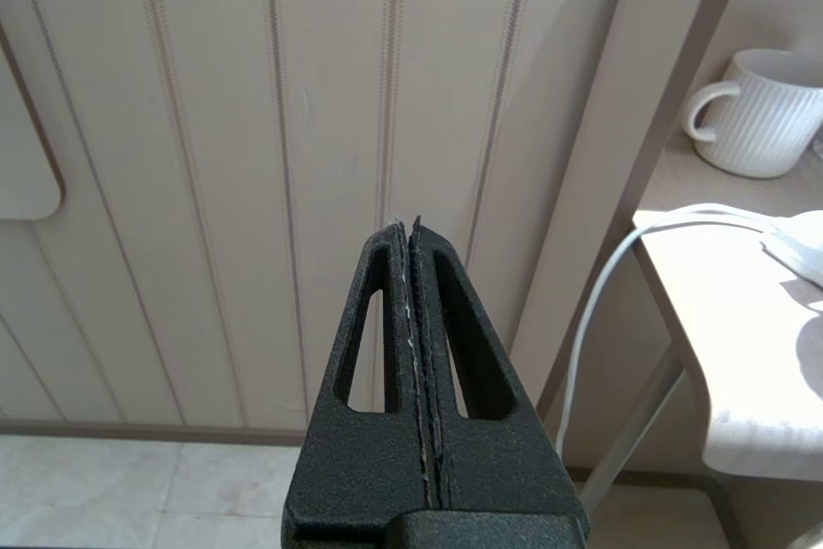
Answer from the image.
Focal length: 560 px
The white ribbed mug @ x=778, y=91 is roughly 11.1 cm across.
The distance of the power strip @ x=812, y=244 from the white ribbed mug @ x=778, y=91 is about 16.8 cm.
